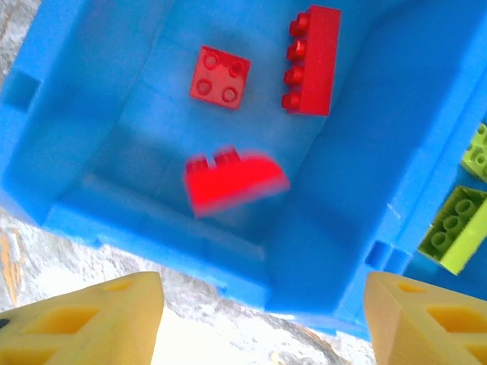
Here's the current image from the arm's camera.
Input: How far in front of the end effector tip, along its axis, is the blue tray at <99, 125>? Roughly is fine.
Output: 0.10m
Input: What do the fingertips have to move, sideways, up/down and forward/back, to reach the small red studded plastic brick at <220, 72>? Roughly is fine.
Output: 0.03m left / 0.04m up / 0.13m forward
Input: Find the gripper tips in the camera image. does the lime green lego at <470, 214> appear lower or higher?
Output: higher
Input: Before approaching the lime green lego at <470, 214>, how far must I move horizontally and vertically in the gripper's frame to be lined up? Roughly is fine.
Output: 0.16m right / 0.06m down
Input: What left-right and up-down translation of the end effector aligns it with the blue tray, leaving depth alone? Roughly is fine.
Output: 0.09m left / 0.02m up
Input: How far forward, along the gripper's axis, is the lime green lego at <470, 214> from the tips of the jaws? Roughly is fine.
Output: 0.13m
